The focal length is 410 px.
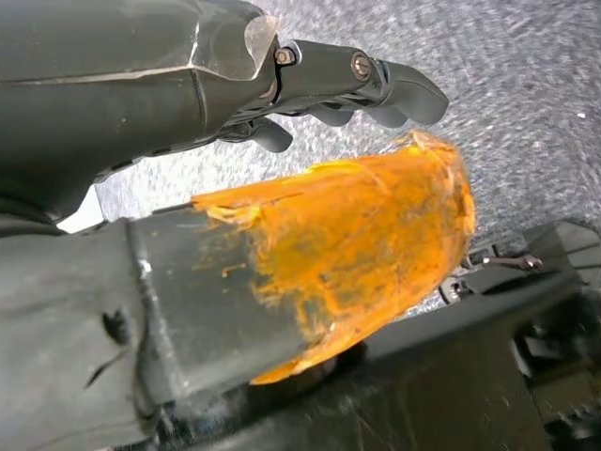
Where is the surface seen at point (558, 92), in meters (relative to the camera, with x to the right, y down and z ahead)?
(0.314, -0.162, 0.468)

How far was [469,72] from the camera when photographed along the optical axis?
0.53 meters

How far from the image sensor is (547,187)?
1.597 ft

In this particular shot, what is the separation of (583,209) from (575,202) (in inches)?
0.48

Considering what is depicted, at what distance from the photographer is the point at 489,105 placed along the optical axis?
0.52 metres

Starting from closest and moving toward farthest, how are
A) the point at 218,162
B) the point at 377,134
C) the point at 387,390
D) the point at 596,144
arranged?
the point at 387,390, the point at 596,144, the point at 377,134, the point at 218,162

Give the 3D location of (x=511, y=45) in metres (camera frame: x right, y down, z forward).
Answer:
(0.269, -0.230, 0.497)

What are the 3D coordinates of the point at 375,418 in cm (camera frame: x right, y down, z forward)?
(2.4, 6.2, 12.8)

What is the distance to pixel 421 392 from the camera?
0.445 ft

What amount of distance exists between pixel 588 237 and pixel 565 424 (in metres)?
0.36

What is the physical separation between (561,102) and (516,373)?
0.44 meters

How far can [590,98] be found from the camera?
0.45 metres

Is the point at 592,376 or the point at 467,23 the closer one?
the point at 592,376

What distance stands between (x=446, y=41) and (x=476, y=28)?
4.2 centimetres

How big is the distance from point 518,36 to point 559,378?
1.580ft

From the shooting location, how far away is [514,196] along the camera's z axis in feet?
1.68

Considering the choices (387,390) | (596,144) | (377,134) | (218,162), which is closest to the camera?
(387,390)

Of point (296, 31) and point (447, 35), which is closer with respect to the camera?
point (447, 35)

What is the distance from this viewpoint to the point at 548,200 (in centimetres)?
48.6

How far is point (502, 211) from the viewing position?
1.720 ft

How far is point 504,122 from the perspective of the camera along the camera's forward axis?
0.51 meters

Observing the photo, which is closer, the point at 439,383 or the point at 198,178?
the point at 439,383

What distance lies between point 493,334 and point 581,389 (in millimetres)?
44
